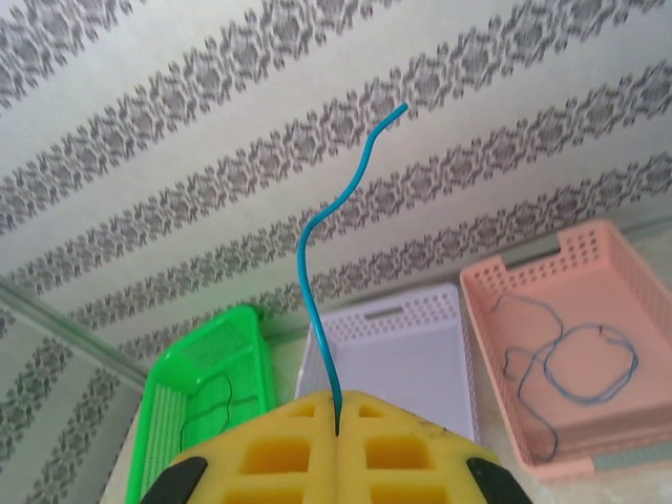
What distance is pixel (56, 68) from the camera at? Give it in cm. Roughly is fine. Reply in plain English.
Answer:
Its depth is about 52 centimetres.
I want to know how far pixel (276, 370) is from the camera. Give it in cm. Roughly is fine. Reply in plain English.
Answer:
Roughly 79 centimetres.
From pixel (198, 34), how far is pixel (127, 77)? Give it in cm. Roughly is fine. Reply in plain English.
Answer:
Close to 12 centimetres.
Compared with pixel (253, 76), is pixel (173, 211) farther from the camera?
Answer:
yes
